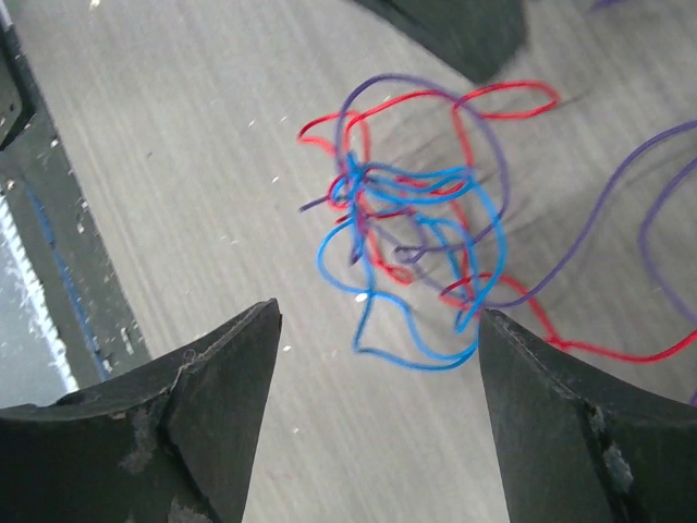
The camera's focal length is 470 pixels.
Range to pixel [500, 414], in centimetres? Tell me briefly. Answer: Measured from the camera, pixel [500, 414] is 11.7 centimetres away.
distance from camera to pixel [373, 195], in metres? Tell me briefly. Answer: The range from the camera to pixel [373, 195] is 0.226 metres.
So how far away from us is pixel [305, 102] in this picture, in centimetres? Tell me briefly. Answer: The depth of pixel [305, 102] is 24.3 centimetres.
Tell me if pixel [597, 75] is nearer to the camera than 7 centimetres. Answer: no
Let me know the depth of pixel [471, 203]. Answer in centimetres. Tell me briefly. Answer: The distance between the lens and pixel [471, 203] is 20.0 centimetres.
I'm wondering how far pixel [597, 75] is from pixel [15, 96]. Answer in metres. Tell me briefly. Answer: The vector from pixel [15, 96] to pixel [597, 75] has a length of 0.420 metres.
